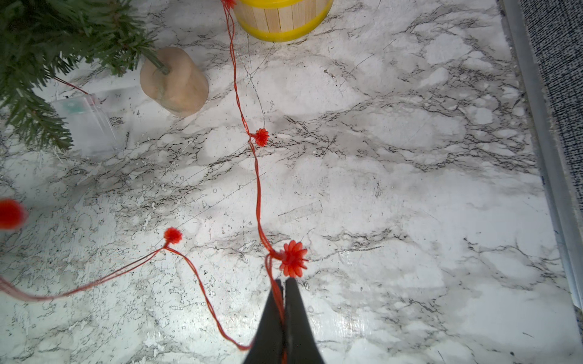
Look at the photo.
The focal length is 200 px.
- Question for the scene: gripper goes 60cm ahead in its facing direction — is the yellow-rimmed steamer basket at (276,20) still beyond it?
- no
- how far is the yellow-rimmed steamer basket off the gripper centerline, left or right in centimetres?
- left: 1.3cm
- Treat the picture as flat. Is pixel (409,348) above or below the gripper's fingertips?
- below
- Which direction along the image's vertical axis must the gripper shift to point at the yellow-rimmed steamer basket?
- up
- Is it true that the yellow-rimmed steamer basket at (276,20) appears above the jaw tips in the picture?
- yes
